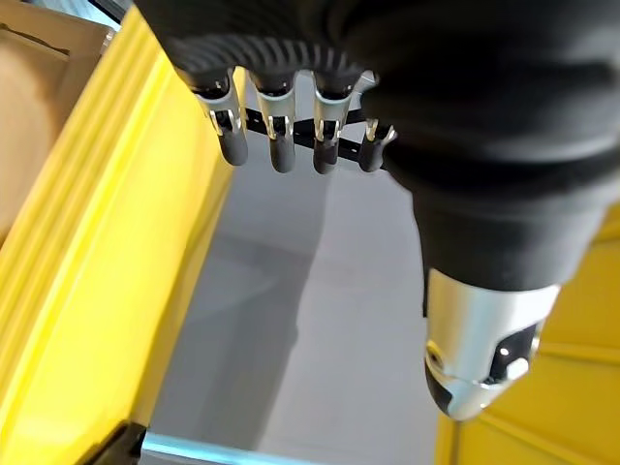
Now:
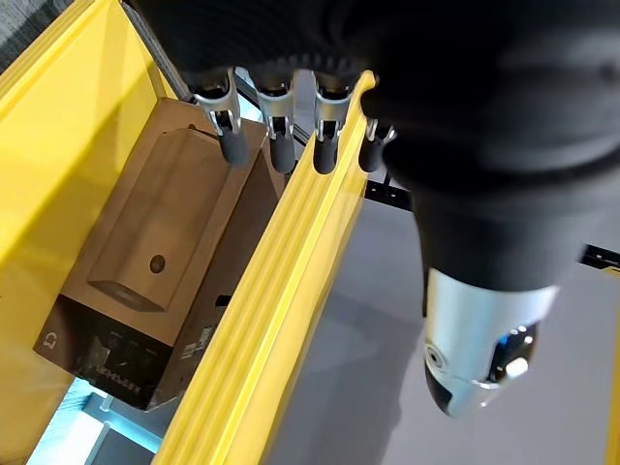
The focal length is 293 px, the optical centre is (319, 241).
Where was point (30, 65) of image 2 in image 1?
out of view
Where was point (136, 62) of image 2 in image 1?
out of view
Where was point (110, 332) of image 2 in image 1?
out of view
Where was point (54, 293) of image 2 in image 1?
out of view
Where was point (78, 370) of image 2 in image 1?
out of view
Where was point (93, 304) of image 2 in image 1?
out of view
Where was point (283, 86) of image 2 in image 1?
on the gripper
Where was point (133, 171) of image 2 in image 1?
out of view
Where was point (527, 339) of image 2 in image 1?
on the gripper
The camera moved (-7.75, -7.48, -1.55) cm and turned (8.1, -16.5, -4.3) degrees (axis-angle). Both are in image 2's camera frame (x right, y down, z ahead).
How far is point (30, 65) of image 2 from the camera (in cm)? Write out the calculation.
In image 1: out of view, so can't triangulate
Depth by eye ~ 38.3 cm
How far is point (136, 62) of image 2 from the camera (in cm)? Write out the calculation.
In image 1: out of view, so can't triangulate
Depth by eye ~ 50.8 cm
